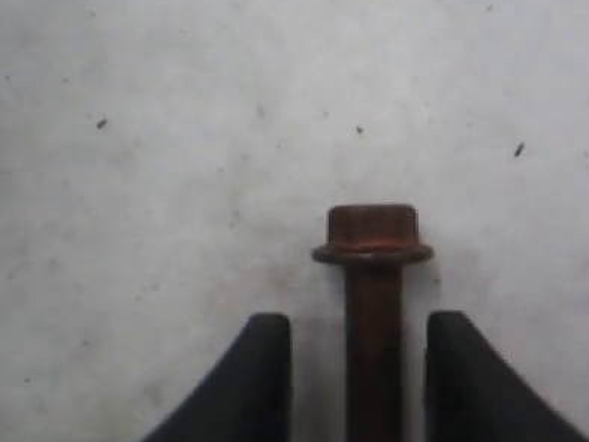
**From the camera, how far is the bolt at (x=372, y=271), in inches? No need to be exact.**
5

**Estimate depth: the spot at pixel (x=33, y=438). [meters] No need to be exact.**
0.14

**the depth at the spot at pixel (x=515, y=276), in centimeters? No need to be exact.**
13

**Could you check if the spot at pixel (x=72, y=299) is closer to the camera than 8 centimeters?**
no

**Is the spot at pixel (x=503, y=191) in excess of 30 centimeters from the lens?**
no

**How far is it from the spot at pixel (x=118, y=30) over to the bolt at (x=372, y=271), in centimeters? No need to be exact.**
7

